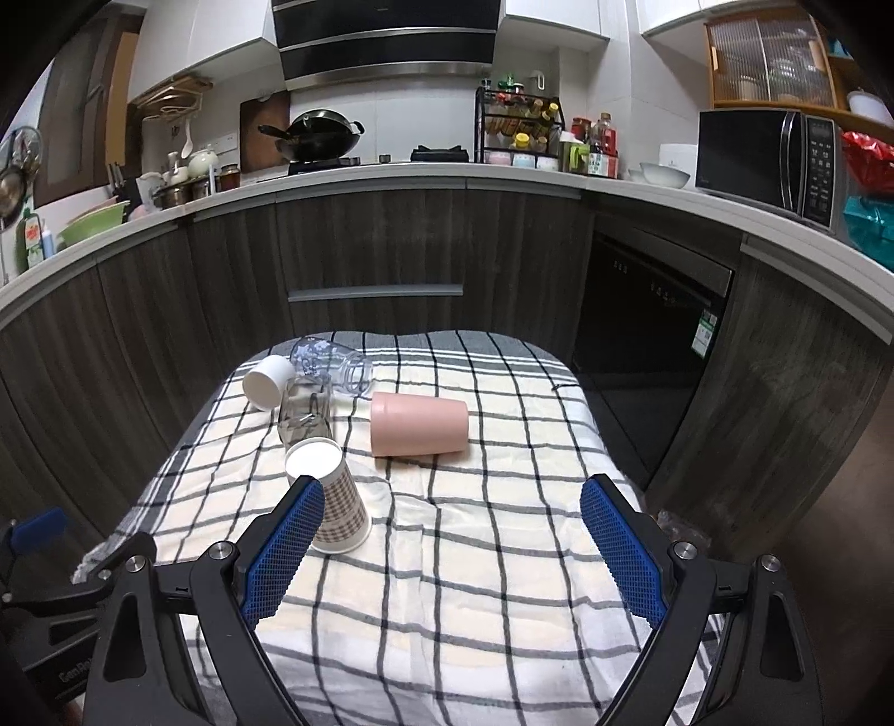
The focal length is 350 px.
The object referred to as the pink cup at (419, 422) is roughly 11 centimetres long.
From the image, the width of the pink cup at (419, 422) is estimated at 7 centimetres.
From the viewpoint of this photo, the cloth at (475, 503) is 33 centimetres away.
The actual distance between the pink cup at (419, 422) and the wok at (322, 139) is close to 113 centimetres.
